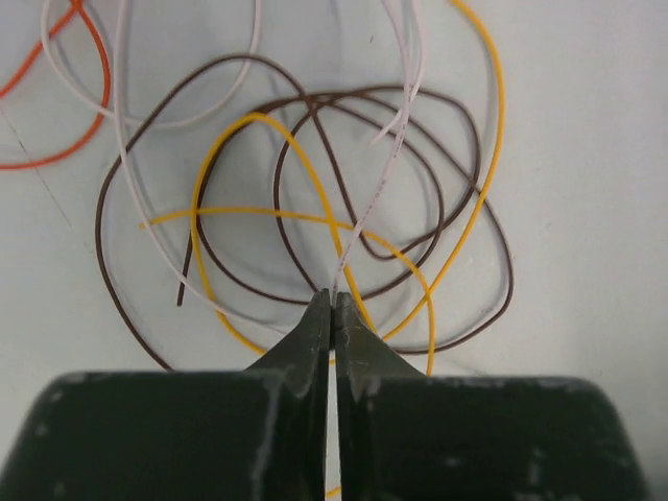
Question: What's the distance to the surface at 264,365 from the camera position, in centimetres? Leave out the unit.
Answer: 8.3

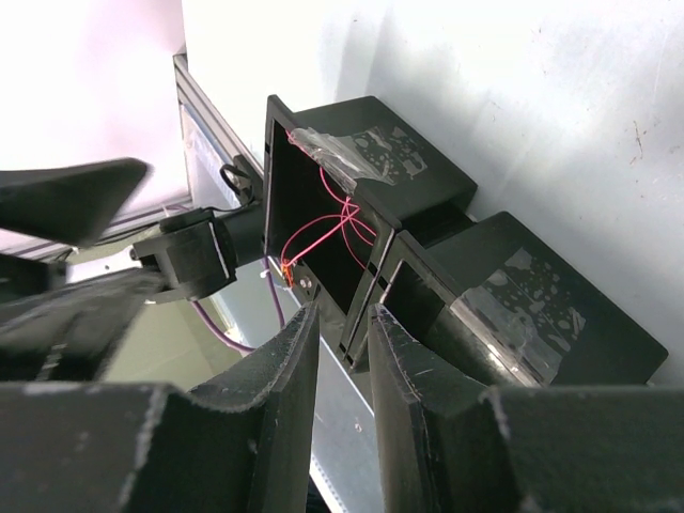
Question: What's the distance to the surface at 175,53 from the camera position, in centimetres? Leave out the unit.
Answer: 59.9

